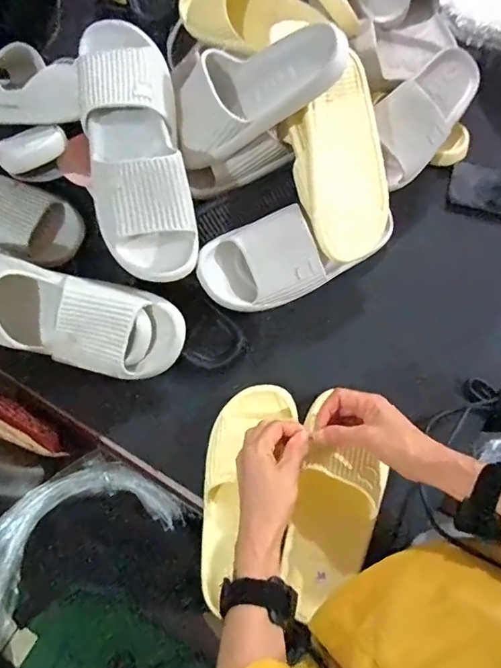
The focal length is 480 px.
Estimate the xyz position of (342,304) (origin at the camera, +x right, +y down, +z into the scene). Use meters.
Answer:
(0.133, -0.043, 0.696)

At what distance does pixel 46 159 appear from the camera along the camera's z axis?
1.919 ft

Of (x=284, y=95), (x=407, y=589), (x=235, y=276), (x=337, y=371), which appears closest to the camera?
(x=407, y=589)

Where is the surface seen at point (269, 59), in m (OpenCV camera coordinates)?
(0.022, -0.308, 0.541)

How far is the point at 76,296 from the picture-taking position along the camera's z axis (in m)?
0.57

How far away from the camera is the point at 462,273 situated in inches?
28.86

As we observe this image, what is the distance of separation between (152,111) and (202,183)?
0.10 meters

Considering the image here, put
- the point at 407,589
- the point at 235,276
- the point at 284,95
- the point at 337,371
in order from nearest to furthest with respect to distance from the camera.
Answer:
the point at 407,589 < the point at 284,95 < the point at 235,276 < the point at 337,371

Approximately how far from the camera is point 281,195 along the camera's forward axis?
2.143ft

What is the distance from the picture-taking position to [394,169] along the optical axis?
661mm

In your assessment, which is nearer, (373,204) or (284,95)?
(284,95)

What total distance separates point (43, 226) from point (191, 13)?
0.37 m

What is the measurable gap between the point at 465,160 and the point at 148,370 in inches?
21.66

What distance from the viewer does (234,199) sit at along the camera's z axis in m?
0.66

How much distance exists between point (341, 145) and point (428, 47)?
0.983 feet

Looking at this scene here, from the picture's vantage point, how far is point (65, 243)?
687mm

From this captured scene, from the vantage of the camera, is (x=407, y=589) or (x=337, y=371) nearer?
(x=407, y=589)

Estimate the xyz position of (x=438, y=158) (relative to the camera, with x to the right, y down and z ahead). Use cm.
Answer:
(27.7, -25.8, 70.9)

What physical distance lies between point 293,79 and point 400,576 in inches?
20.47

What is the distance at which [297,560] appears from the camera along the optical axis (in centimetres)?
52.4

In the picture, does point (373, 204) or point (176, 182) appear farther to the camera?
point (373, 204)

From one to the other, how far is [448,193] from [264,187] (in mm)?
286

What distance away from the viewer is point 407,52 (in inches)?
28.82
